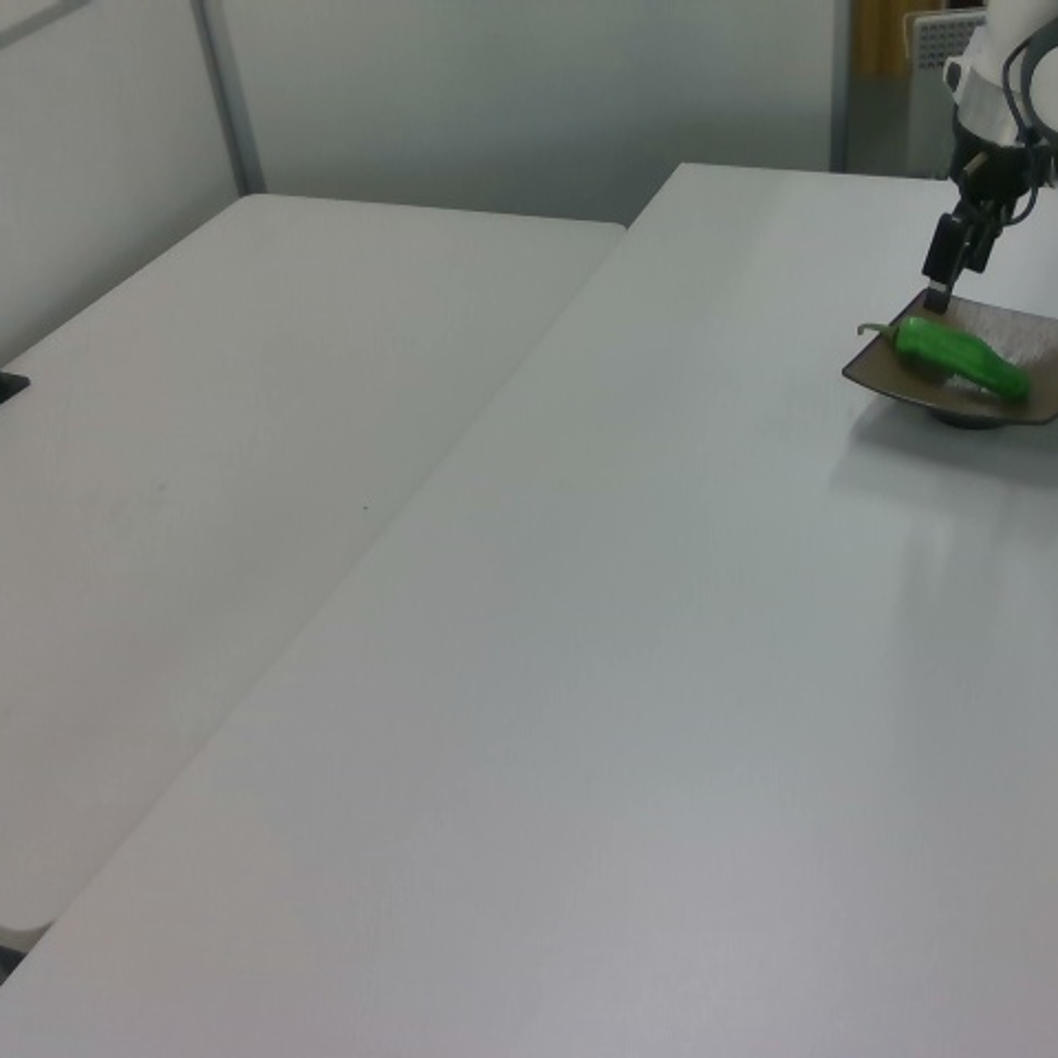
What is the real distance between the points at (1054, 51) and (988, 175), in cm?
18.6
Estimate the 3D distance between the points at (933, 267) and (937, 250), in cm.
1.9
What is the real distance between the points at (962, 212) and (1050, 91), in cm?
20.8
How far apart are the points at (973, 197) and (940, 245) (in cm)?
5.0
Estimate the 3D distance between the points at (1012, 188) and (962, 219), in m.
0.050
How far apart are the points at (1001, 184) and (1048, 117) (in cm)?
16.5
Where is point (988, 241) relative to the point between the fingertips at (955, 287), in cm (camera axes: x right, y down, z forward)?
3.2, -4.5, 0.1
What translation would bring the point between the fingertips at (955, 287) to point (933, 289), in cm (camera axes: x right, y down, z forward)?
-3.4, 1.1, -5.0
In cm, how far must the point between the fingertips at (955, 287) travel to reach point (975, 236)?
8.3
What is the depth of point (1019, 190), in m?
1.189
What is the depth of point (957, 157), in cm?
119.4
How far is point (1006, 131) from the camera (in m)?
1.140
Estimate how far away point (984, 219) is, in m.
1.222
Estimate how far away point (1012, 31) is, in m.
1.089
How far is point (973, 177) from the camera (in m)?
1.186
